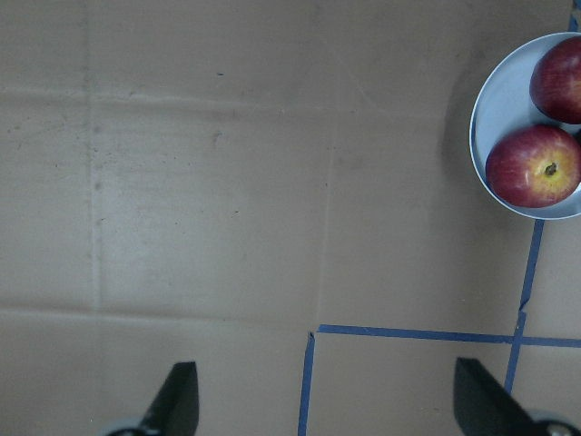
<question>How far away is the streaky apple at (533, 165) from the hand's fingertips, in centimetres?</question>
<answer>32</answer>
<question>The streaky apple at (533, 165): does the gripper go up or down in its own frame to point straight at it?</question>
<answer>up</answer>
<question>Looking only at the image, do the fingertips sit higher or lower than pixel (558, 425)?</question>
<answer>higher</answer>
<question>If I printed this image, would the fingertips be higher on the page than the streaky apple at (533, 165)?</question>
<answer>no</answer>
